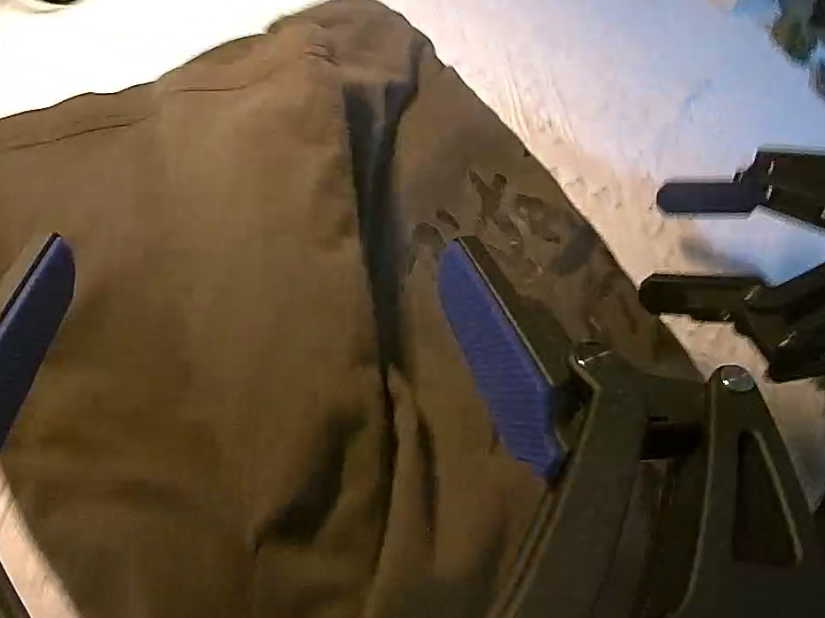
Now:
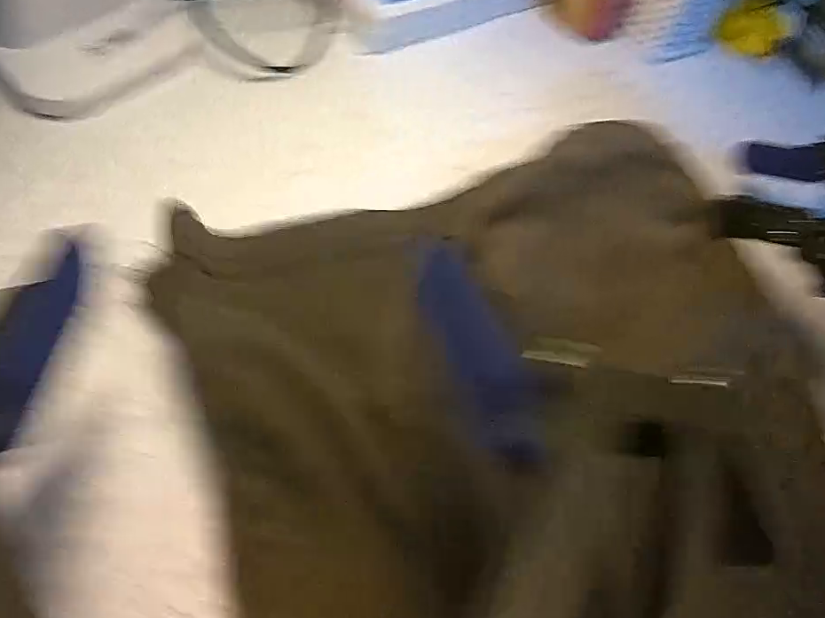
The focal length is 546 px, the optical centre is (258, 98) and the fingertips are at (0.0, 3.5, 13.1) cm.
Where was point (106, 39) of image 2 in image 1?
out of view
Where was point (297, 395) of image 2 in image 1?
[39, 226]
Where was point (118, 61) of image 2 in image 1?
out of view
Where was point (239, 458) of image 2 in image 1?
out of view
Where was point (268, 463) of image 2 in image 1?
[15, 274]
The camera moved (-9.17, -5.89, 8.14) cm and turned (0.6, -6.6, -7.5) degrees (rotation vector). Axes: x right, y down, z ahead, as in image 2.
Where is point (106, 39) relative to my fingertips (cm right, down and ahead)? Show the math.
Match in image 1: out of view, so can't triangulate
Estimated depth: about 26.3 cm
Right of the camera: about -7.6 cm
Down from the camera: about -2.9 cm
From the fingertips = (right, down, depth) - fingertips = (-7.6, -2.9, 26.3) - (0.0, 3.5, 13.1) = (-7.6, -6.4, 13.2) cm
Between the fingers? no
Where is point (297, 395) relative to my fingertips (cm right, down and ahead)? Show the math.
Match in image 1: (39, 226)
Lens distortion: too large to triangulate
Estimated depth: about 15.0 cm
Right of the camera: about 1.2 cm
Down from the camera: about 9.2 cm
From the fingertips = (right, down, depth) - fingertips = (1.2, 9.2, 15.0) - (0.0, 3.5, 13.1) = (1.2, 5.7, 1.9) cm
Between the fingers? no
